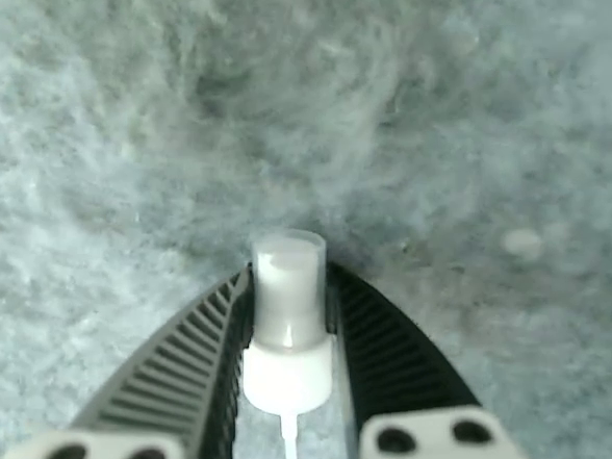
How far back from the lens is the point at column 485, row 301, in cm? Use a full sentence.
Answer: Relative to the camera, the point at column 485, row 301 sits at a depth of 12.7 cm.
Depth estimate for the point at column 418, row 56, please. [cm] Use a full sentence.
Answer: By my estimate, the point at column 418, row 56 is 10.4 cm from the camera.
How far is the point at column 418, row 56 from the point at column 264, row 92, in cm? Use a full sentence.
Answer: Measured in 3D, the distance from the point at column 418, row 56 to the point at column 264, row 92 is 3.6 cm.
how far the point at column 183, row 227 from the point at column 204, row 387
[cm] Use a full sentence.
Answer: The straight-line distance between the point at column 183, row 227 and the point at column 204, row 387 is 4.9 cm.
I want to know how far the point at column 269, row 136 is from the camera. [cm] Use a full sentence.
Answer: The camera sees the point at column 269, row 136 at a depth of 11.5 cm.
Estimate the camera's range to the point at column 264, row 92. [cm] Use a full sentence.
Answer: The depth of the point at column 264, row 92 is 11.1 cm.
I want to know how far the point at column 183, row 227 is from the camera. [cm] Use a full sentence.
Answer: Along the camera's viewing axis, the point at column 183, row 227 is 12.7 cm out.
